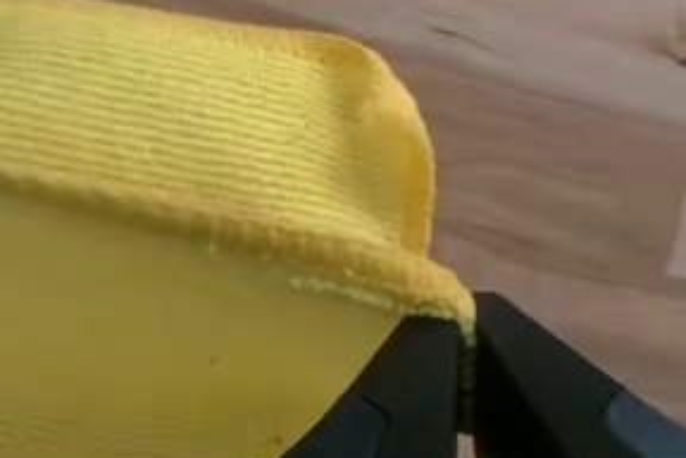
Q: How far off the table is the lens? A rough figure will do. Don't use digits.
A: Fifteen centimetres.
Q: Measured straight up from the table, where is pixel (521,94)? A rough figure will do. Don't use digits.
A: Zero centimetres.
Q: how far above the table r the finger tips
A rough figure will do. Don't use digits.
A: Five centimetres.
